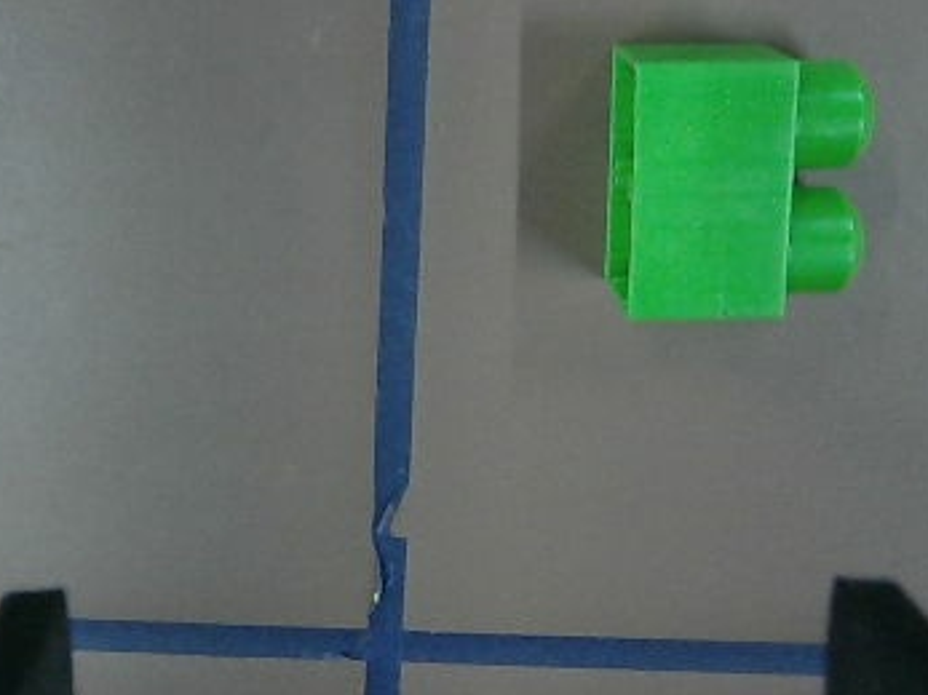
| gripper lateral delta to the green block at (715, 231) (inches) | right: 2.9 |
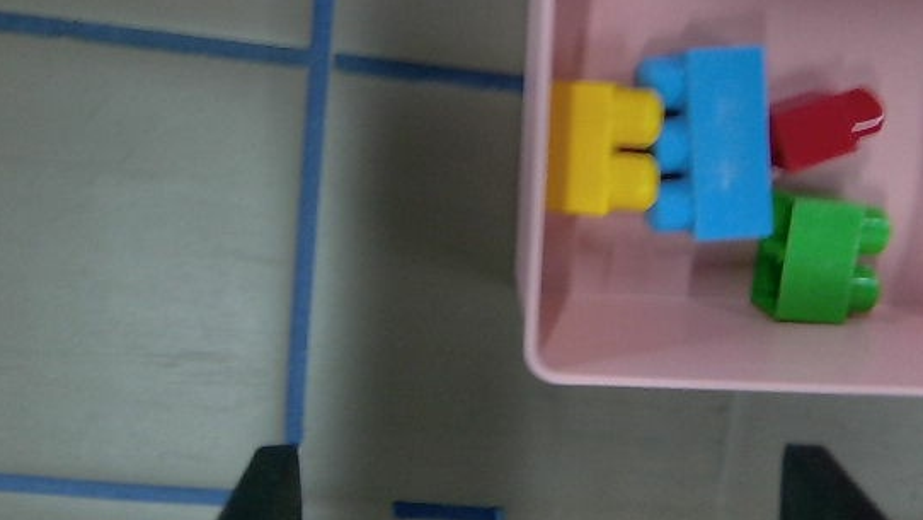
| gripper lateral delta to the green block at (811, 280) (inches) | right: 5.9 |
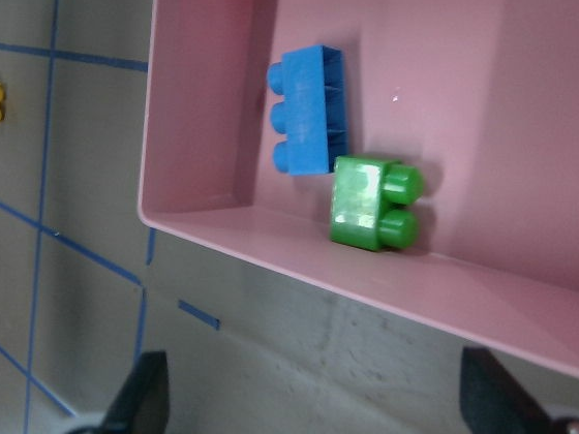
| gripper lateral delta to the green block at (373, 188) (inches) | right: 2.2 |
